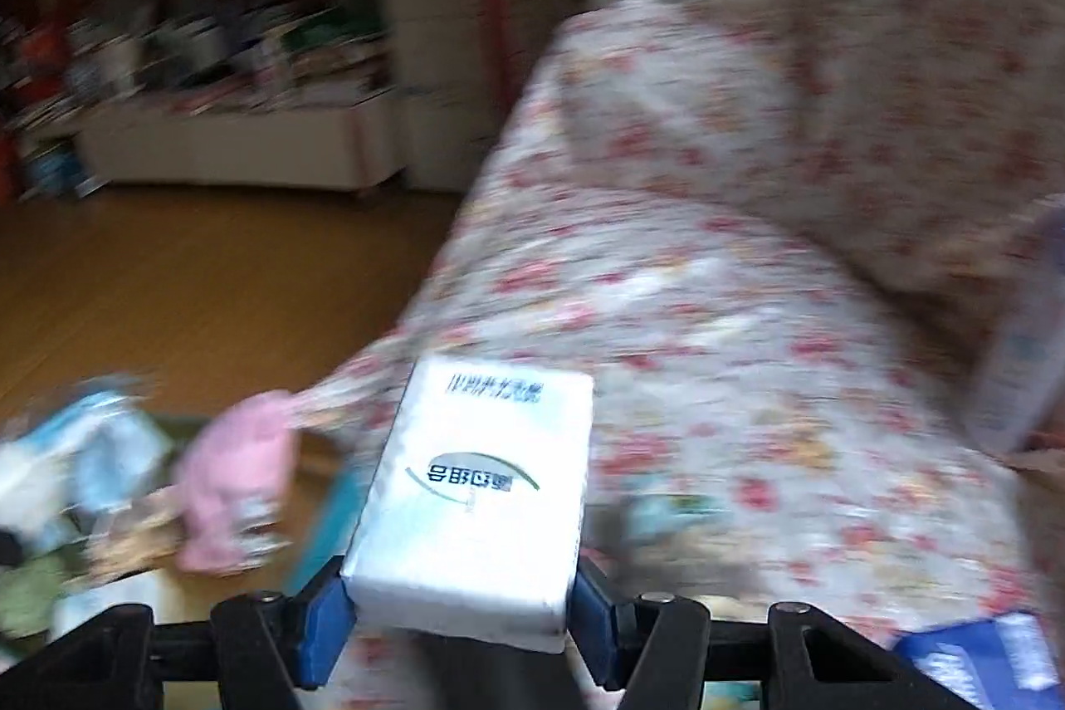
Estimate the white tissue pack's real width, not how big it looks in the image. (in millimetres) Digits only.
45
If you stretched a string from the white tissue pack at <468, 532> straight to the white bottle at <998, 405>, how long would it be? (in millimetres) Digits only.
430
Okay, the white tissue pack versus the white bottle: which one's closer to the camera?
white tissue pack
